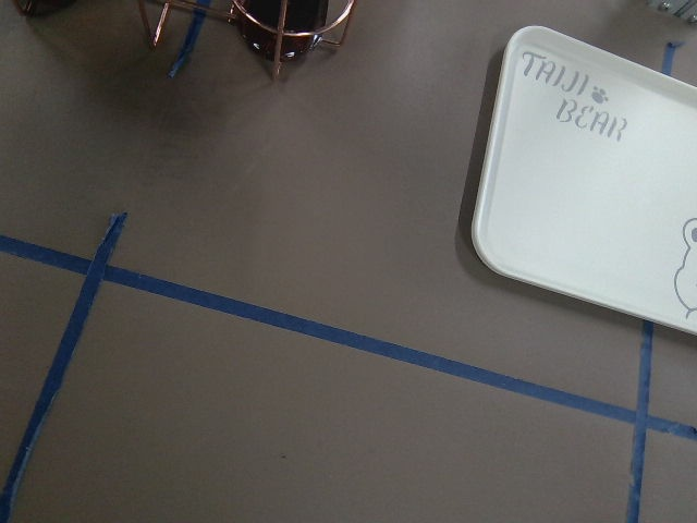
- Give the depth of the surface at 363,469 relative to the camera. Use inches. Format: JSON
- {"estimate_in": 13.0}
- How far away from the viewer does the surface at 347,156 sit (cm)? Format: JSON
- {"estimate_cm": 37.5}
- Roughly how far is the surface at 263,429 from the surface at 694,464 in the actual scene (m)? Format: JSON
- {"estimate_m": 0.323}
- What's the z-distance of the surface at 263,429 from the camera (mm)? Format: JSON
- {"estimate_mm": 322}
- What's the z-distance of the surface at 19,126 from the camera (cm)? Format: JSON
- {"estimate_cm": 33.3}
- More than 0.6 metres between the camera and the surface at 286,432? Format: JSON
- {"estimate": false}
